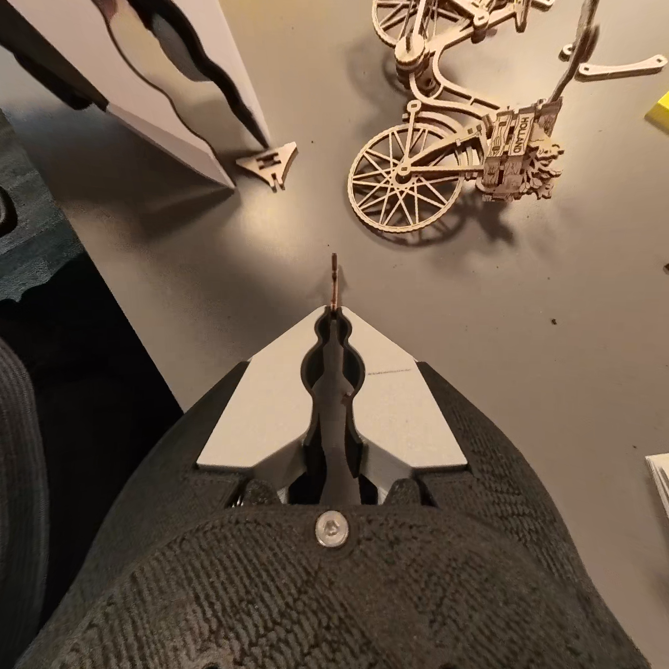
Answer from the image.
How far would I have to move to get from the point at (346,84) to the point at (187,369) in a straight line in inches?

8.5 inches

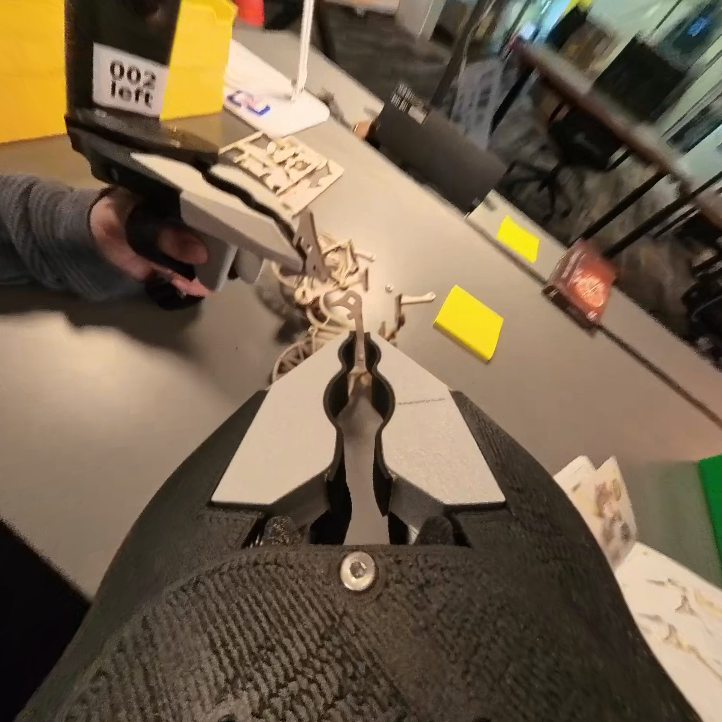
How far would I have to move to get from the point at (324,504) to the point at (594,70) in a straight line in inches?

257.1 inches

